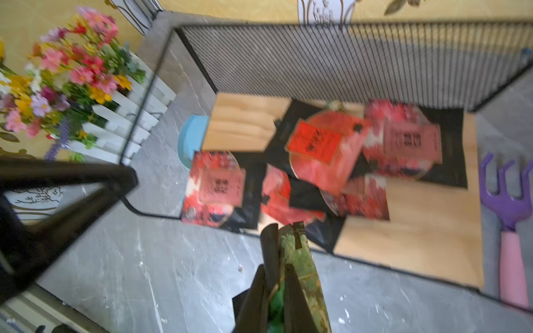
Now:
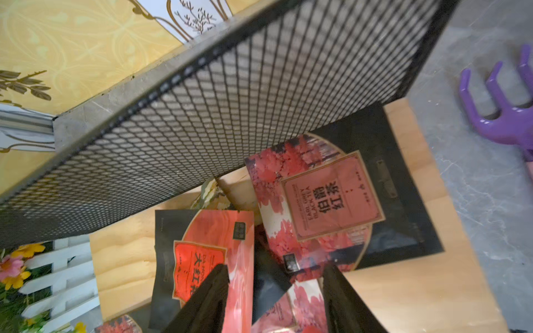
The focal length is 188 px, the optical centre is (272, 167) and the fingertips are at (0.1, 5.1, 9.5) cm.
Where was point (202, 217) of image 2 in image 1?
[329, 114]
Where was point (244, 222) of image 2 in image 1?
[362, 124]
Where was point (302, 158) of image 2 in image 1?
[406, 114]
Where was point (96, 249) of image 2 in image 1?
[222, 104]
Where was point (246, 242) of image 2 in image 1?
[360, 134]
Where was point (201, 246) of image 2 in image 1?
[323, 127]
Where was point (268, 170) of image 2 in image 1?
[380, 111]
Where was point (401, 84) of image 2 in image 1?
[477, 106]
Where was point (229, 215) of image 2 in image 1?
[351, 118]
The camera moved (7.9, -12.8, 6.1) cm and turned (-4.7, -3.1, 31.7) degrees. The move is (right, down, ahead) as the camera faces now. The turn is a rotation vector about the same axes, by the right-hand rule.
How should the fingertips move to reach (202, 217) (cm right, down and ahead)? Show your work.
Same point in image 1: (329, 114)
Lens distortion: small
Without the rotation = (329, 114) rotated by (4.7, 3.1, -31.7) degrees = (299, 71)
Disparity in y = 71 - 217 = -146 px
Pixels from centre = 71 - 167 = -96 px
Depth = (focal length * move down - pixels from centre * move ahead) / disparity = (188 * (-12.8) - (-96) * 6.1) / (-146) = (-2406.4 - (-585.6)) / (-146) = -1820.8 / (-146) = 12.5 cm
Right of the camera ≈ -4.6 cm
Down from the camera ≈ 3.1 cm
From the fingertips = (right, down, depth) - fingertips = (-4.6, 3.1, 12.5) - (0.1, 5.1, 9.5) = (-4.7, -2.0, 3.0) cm
Between the fingers? no
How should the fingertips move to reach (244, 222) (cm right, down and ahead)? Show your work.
Same point in image 1: (362, 124)
Lens distortion: small
Without the rotation = (362, 124) rotated by (4.7, 3.1, -31.7) degrees = (335, 60)
Disparity in y = 60 - 222 = -162 px
Pixels from centre = 60 - 167 = -107 px
Depth = (focal length * move down - pixels from centre * move ahead) / disparity = (188 * (-12.8) - (-107) * 6.1) / (-162) = (-2406.4 - (-652.7)) / (-162) = -1753.7 / (-162) = 10.8 cm
Right of the camera ≈ -1.6 cm
Down from the camera ≈ 3.0 cm
From the fingertips = (right, down, depth) - fingertips = (-1.6, 3.0, 10.8) - (0.1, 5.1, 9.5) = (-1.7, -2.1, 1.3) cm
Between the fingers? no
